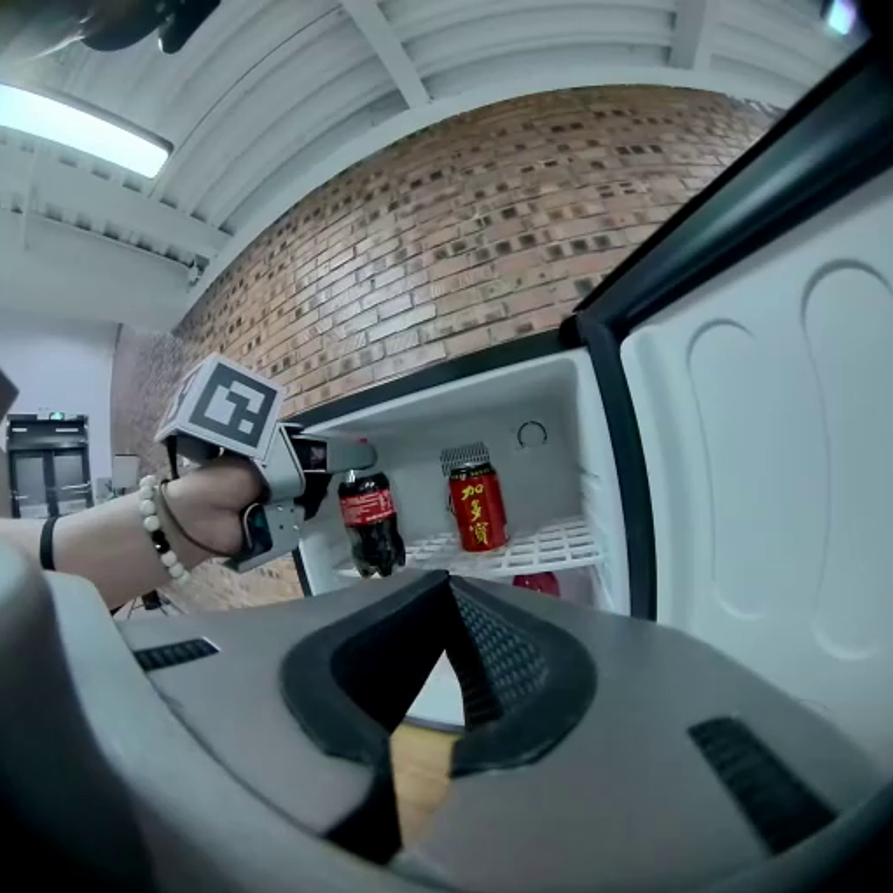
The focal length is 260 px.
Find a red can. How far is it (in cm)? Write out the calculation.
Pixel: (479, 504)
Edges: (452, 510), (501, 502)
Apparent size = sqrt((501 - 452)^2 + (510 - 502)^2) = 50 px
Real size ≈ 6.3 cm
Depth = focal length * real size / apparent size = 260 * 6.3 / 50 = 32.8 cm
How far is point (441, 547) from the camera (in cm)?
38.1
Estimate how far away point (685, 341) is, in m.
0.106
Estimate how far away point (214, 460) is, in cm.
16.4
